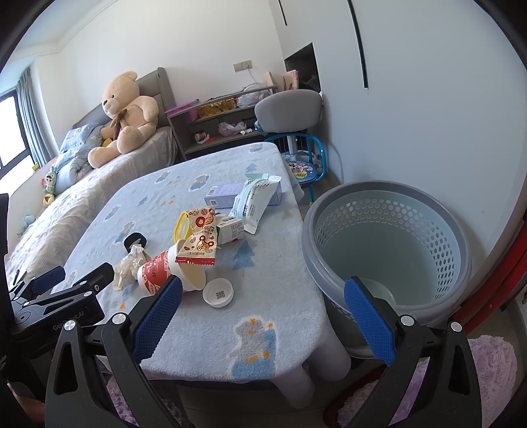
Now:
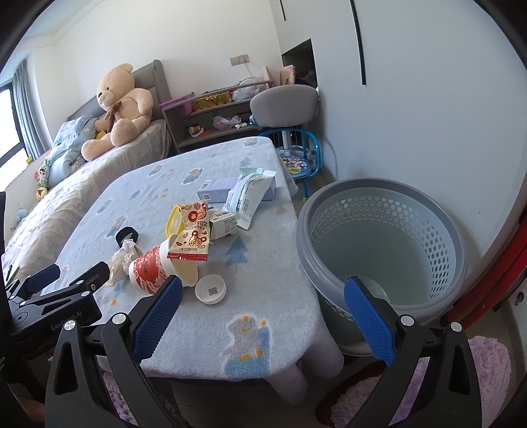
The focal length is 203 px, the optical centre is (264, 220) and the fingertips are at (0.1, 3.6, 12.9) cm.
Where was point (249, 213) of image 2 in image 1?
[255, 218]
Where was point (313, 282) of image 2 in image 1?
[319, 285]
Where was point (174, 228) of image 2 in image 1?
[182, 234]
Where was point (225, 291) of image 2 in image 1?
[232, 295]
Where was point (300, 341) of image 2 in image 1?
[306, 342]
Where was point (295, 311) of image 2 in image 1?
[301, 314]
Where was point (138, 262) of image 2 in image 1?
[146, 267]
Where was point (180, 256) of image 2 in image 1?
[188, 261]
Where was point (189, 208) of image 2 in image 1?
[196, 214]
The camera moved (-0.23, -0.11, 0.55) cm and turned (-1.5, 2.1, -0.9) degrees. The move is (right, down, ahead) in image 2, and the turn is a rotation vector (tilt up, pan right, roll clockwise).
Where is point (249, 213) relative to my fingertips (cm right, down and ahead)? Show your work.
Same point in image 1: (255, 218)
Lens distortion: small
With the camera's turn undone = (255, 218) rotated by (1.5, -2.1, 0.9) degrees = (248, 212)
Parallax in x = 248 − 249 = -1 px, too small to triangulate
Depth ≈ 33.1 cm
Right of the camera = (x − centre x) × depth / focal length = (249 − 264) × 33.1 / 203 = -2.4 cm
Down from the camera = (y − centre y) × depth / focal length = (213 − 220) × 33.1 / 203 = -1.1 cm
Offset = (right, down, depth) − fingertips = (-2.4, -1.1, 33.1) − (0.1, 3.6, 12.9) = (-2.5, -4.7, 20.2) cm
Between the fingers? no
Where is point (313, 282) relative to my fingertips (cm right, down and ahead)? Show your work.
Same point in image 1: (319, 285)
Lens distortion: small
With the camera's turn undone = (319, 285) rotated by (1.5, -2.1, 0.9) degrees = (310, 279)
Parallax in x = 310 − 313 = -3 px, too small to triangulate
Depth ≈ 21.5 cm
Right of the camera ≈ 5.5 cm
Down from the camera ≈ 7.0 cm
Offset = (right, down, depth) − fingertips = (5.5, 7.0, 21.5) − (0.1, 3.6, 12.9) = (5.4, 3.4, 8.6) cm
Between the fingers? no
